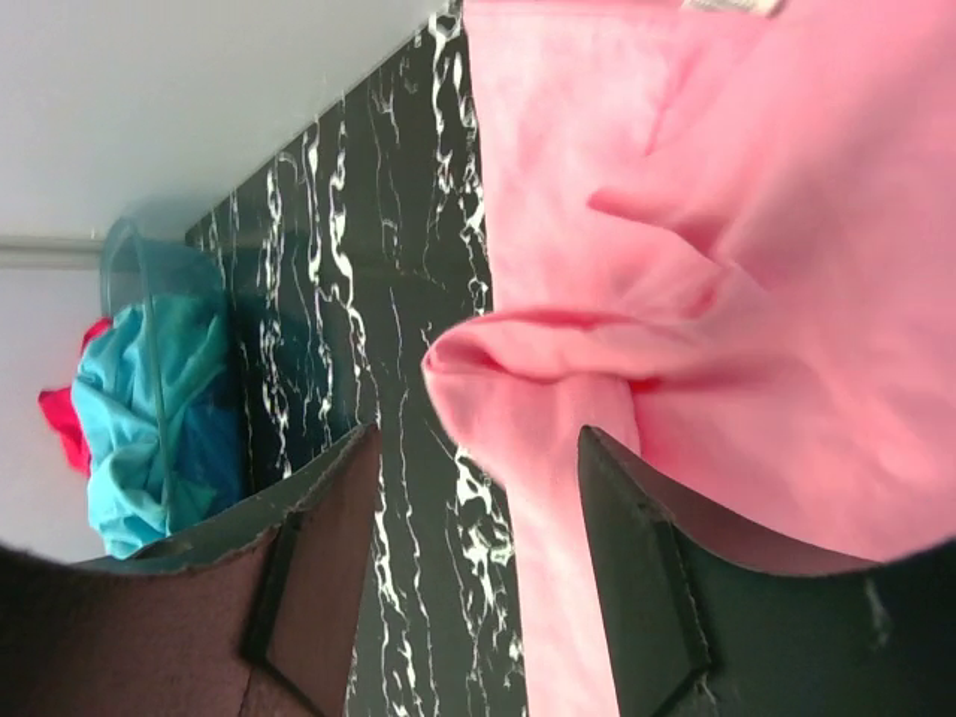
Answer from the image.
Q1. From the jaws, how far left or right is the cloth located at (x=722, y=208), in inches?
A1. Right: 2.8 inches.

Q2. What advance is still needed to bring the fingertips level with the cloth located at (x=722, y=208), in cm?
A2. 6.3 centimetres.

